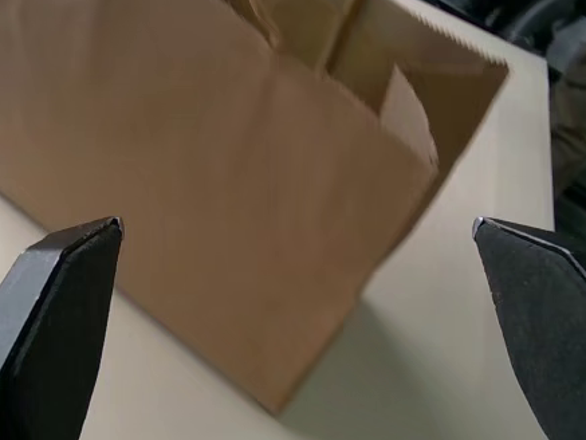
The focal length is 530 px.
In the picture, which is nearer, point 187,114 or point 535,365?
point 535,365

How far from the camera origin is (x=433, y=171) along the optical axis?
0.162m

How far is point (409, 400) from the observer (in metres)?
0.264

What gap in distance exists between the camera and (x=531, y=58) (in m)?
0.630

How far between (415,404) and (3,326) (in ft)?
0.775

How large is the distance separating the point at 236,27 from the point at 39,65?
0.323 ft

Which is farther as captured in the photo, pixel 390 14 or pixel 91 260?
pixel 390 14

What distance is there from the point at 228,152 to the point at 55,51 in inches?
3.45

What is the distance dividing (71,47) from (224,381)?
0.158 metres

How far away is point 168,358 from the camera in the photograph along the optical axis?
0.236 meters

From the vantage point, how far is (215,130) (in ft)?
0.616

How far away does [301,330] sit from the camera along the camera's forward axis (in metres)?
0.210

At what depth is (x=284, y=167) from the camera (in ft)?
0.598

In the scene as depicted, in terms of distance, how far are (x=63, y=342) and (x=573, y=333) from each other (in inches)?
2.84

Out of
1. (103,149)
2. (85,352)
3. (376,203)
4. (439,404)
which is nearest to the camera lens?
(85,352)

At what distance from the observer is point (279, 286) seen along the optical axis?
0.672ft

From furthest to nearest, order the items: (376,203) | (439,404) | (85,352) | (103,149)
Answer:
(439,404), (103,149), (376,203), (85,352)

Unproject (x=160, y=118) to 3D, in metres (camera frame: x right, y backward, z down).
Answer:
(-0.051, -0.196, -0.039)

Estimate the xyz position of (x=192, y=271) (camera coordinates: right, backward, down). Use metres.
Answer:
(-0.043, -0.221, 0.022)

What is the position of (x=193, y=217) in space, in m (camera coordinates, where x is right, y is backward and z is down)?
(-0.040, -0.208, -0.001)

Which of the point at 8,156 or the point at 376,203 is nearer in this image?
the point at 376,203

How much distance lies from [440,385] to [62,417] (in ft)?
0.782

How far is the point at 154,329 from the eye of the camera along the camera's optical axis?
0.798 feet
